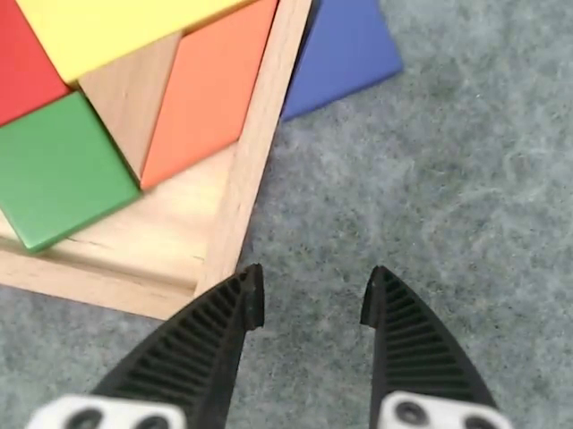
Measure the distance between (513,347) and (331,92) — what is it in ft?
0.40

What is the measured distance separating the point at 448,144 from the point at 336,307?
7.4 cm

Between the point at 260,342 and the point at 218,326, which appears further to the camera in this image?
the point at 260,342

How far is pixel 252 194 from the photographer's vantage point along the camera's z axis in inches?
5.22

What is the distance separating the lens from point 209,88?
0.13 m

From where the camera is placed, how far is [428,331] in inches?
3.84

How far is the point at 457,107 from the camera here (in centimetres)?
15.4

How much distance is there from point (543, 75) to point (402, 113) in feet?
0.20

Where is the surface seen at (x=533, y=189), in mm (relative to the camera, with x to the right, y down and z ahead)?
(98, -8, 160)

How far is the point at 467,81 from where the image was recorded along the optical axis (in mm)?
155

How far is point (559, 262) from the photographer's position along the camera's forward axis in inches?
6.48

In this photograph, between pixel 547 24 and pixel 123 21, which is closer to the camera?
pixel 123 21

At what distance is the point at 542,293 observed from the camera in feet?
0.54

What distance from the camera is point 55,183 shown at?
120mm

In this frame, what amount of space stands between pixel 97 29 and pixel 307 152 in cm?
7.6

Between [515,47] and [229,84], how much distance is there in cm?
11.4

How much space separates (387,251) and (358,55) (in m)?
0.07

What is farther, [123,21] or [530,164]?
[530,164]

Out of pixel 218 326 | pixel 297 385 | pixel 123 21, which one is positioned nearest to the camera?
pixel 218 326

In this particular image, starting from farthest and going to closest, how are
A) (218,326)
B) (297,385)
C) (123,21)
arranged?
(297,385)
(123,21)
(218,326)

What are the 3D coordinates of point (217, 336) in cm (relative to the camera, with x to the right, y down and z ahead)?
(-1.6, 3.0, 9.7)

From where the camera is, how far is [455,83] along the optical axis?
15.4cm

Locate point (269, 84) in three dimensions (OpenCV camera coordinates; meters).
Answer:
(-0.004, -0.041, 0.133)
